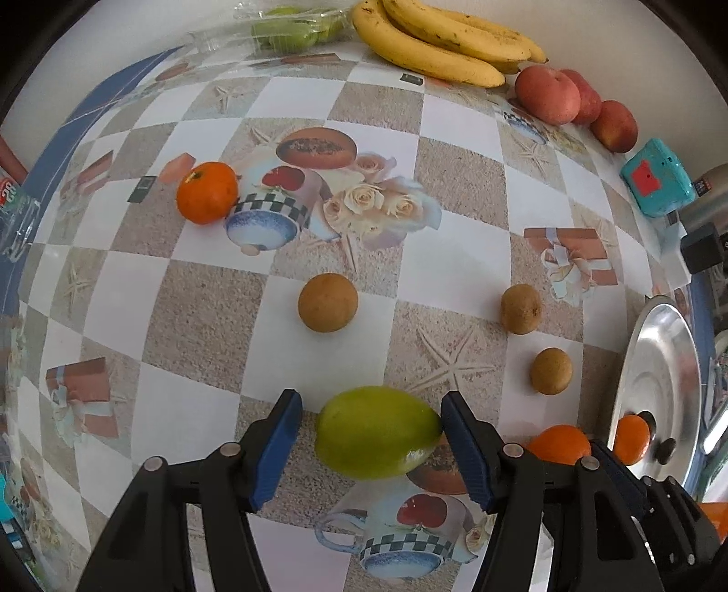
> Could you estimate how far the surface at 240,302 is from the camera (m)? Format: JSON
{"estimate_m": 0.132}
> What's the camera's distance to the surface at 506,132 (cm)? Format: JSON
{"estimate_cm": 18.0}
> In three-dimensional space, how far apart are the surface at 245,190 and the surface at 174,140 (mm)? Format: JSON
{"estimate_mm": 104}
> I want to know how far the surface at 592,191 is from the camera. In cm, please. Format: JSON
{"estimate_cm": 18.3}
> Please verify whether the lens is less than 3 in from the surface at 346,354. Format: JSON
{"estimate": false}
